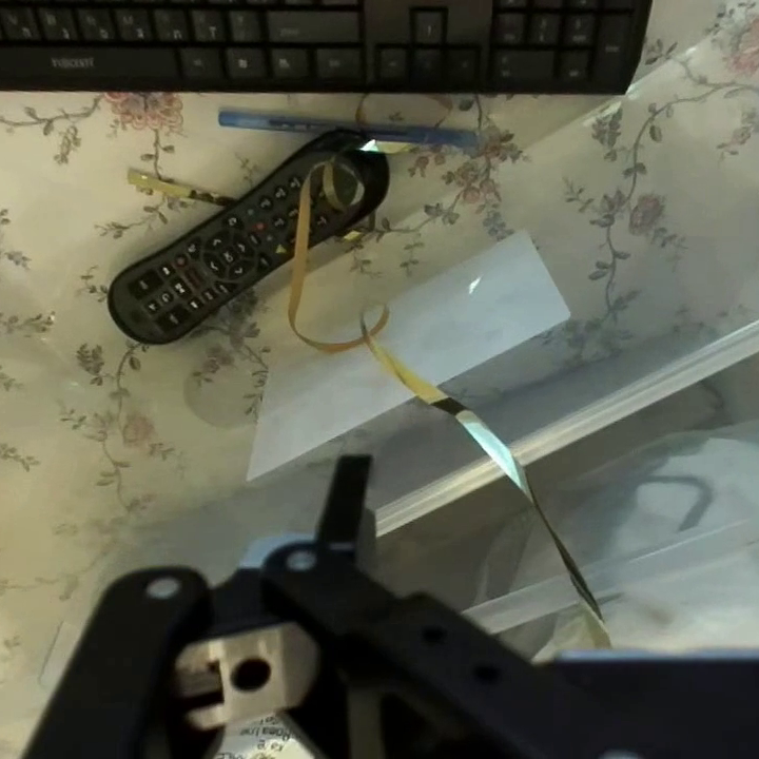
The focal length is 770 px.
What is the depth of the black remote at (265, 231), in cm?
48.4
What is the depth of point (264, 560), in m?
0.117
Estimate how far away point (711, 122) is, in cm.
46.3
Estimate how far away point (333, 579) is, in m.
0.111
